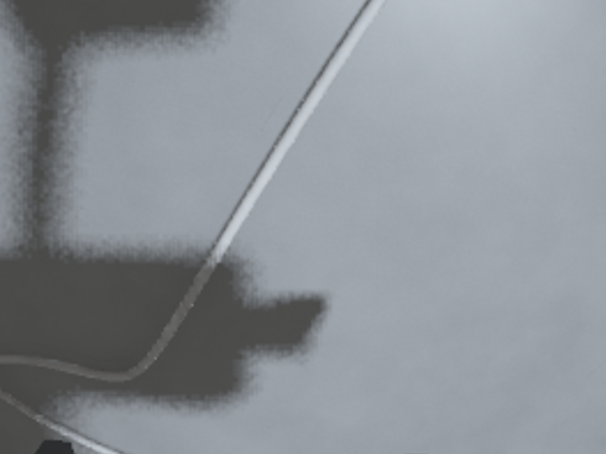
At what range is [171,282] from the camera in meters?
0.190

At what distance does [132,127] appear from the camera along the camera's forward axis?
16.3 centimetres

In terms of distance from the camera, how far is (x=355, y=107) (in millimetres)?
160

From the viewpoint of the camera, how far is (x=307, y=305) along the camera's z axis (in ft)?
0.637

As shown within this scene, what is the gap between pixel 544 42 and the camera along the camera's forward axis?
0.148m

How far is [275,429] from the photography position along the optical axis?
22.6 centimetres

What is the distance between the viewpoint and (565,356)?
0.204 meters

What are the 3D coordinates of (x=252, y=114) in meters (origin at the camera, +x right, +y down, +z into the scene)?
(-0.015, -0.033, 0.161)

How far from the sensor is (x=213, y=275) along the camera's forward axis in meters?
0.189

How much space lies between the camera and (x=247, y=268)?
0.614 ft
